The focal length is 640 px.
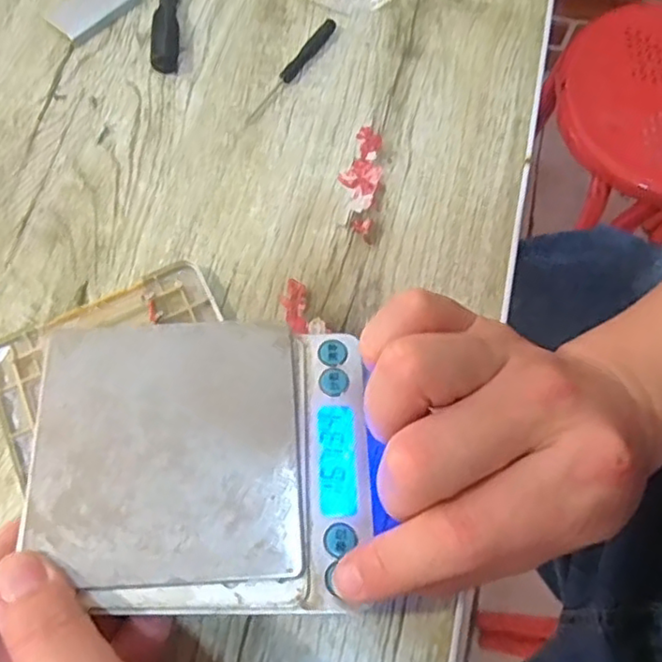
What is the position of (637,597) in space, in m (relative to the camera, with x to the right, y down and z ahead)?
(0.189, 0.165, 0.414)

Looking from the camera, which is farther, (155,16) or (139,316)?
(155,16)

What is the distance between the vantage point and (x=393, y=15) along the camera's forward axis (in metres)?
0.36

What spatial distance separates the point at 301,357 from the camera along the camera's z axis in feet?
0.84

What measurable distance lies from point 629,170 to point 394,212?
48.8cm

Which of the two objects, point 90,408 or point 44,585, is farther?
point 90,408

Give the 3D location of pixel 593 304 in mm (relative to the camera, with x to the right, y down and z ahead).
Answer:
(158, -16, 397)

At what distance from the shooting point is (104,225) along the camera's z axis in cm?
31.3

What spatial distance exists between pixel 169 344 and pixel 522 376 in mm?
134

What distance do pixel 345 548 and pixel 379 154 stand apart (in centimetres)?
19.8

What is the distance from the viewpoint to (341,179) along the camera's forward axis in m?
0.32

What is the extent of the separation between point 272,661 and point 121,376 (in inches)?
4.90

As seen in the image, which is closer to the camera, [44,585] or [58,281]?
[44,585]

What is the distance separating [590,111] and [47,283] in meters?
0.64

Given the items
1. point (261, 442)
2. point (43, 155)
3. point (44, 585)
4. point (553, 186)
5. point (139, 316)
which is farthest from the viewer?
point (553, 186)

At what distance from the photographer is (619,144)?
70.7 cm

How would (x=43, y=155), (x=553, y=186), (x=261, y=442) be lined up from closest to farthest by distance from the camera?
1. (x=261, y=442)
2. (x=43, y=155)
3. (x=553, y=186)

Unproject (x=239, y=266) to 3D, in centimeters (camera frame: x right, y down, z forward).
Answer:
(-4.5, -3.1, 30.5)

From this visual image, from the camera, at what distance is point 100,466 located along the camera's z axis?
234 mm

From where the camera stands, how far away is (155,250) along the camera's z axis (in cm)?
30.7

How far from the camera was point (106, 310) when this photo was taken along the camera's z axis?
11.20 inches

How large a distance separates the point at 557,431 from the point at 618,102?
2.189 feet

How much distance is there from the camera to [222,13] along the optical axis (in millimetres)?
365
